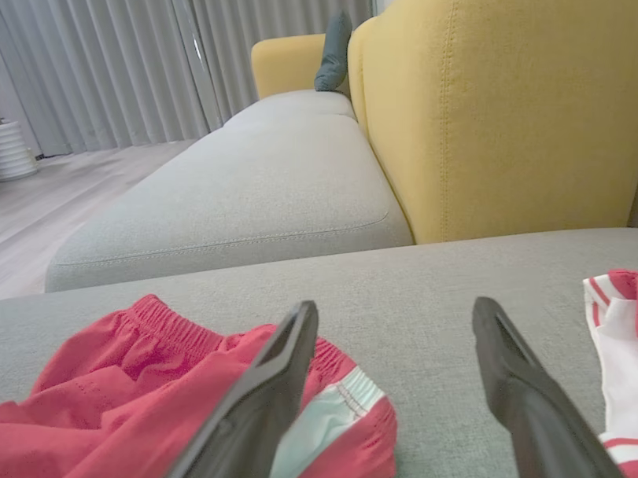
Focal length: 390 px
the camera and the point at (42,380) less than 33 cm apart? Answer yes or no.
Yes
What's the camera depth reading for the point at (366,126) (cm)?
146.3
Give me the range from the camera to the point at (510,41). Report lengths in cm.
41.4
From the camera, how far is the mustard-yellow upholstered backrest located at (515,100) (cm)?
43.1
distance the point at (293,186) and the mustard-yellow upholstered backrest located at (515,100)
Report lengths in cm.
37.6
How much further away from here is the point at (171,190) than the point at (607,115) (cm)?
32.8
Would the point at (565,215) be farther from the viewpoint than the point at (293,186)? Answer yes or no.
No
